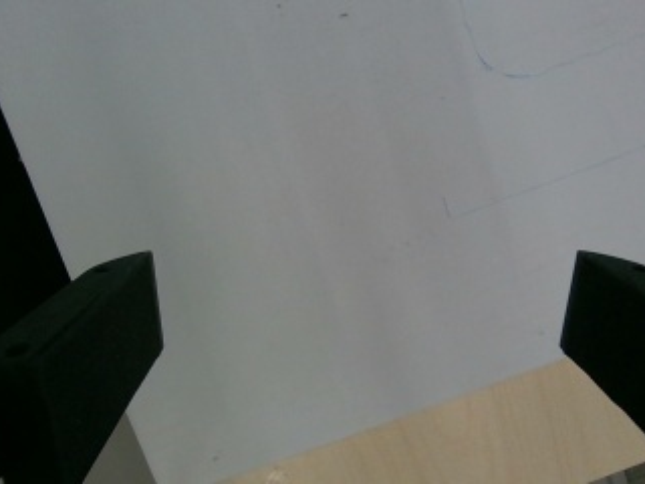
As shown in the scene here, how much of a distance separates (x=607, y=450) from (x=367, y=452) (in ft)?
0.656

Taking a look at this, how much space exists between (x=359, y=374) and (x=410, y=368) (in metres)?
0.038

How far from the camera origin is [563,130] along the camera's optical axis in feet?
1.064

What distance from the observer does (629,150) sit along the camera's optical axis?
33.0cm

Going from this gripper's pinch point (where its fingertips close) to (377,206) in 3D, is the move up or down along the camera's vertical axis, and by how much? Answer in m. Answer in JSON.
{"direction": "up", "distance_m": 0.032}

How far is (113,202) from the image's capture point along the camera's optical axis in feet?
1.002

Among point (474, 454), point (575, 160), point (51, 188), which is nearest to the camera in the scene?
point (51, 188)

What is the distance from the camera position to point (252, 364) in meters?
0.321

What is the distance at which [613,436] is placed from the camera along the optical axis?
358 mm

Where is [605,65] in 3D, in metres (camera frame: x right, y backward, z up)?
(0.209, -0.322, 0.130)

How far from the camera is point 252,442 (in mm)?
326

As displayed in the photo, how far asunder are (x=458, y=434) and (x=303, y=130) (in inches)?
10.46

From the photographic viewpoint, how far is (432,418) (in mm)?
345

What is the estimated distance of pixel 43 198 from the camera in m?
0.301

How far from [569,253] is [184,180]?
0.291 metres

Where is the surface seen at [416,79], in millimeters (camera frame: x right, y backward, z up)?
(67, -313, 116)

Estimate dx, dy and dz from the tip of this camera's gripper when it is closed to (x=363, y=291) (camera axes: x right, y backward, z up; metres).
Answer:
(0.022, -0.211, -0.030)

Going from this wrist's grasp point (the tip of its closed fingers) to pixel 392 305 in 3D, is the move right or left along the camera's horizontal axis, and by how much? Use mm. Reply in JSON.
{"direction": "right", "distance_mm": 43}

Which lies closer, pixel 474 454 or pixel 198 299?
pixel 198 299

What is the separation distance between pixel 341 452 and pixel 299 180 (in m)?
0.211

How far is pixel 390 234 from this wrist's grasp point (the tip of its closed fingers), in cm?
21.3

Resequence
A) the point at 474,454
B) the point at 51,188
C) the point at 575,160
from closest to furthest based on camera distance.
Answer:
1. the point at 51,188
2. the point at 575,160
3. the point at 474,454

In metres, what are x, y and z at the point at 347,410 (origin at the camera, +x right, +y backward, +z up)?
(0.019, -0.329, -0.127)

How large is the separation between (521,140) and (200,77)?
0.771ft

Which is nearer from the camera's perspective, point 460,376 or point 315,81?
point 315,81

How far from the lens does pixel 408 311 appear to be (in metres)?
0.327
